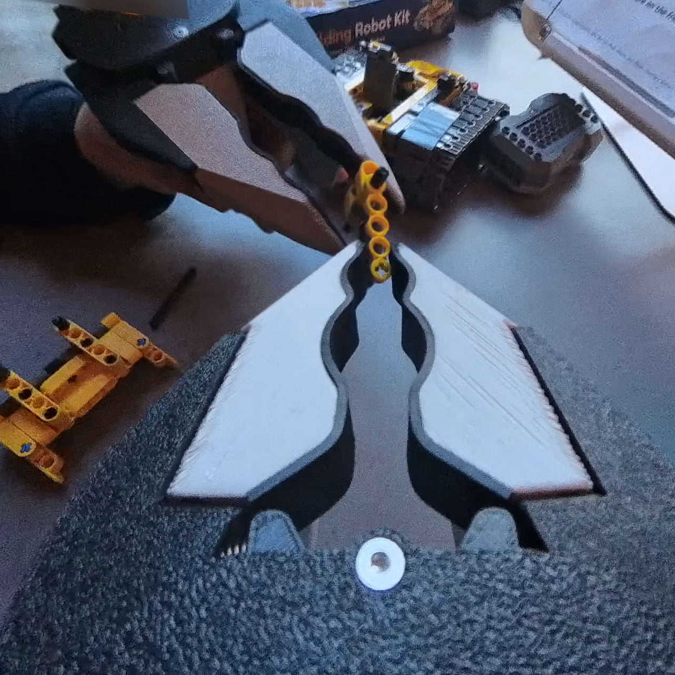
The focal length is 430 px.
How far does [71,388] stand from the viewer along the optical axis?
0.768ft

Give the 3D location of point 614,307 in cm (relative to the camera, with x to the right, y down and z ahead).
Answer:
(18.2, -2.0, 25.7)

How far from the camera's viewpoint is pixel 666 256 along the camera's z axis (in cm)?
27.6

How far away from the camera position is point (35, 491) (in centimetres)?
22.6

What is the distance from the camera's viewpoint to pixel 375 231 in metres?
0.141

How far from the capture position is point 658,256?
27.7cm

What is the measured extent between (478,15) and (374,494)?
0.583 meters

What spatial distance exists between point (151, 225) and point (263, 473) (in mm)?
295

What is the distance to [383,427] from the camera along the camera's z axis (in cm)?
22.9

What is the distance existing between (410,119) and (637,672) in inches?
11.73

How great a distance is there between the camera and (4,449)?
238 mm

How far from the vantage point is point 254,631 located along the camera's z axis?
5.1 centimetres

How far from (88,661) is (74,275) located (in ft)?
0.965

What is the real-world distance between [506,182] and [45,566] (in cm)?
33.5

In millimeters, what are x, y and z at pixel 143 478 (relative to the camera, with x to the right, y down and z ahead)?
(-29, 21, 72)

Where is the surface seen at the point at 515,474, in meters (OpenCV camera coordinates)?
(0.028, 0.021, 0.066)

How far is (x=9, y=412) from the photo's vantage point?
0.224 m

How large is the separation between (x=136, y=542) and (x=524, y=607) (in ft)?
0.164
